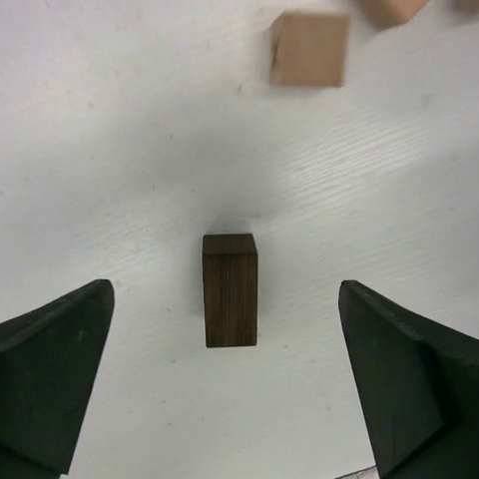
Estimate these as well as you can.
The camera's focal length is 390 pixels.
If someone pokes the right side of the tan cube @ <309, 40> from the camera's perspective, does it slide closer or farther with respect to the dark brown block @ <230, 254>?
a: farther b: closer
b
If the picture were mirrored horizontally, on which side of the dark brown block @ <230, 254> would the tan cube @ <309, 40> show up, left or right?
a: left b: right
a
